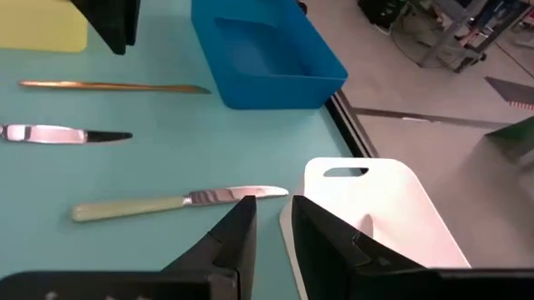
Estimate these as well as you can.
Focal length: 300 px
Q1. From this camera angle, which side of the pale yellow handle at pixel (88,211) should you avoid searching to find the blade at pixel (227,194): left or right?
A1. left

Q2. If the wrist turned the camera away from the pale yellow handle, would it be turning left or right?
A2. right

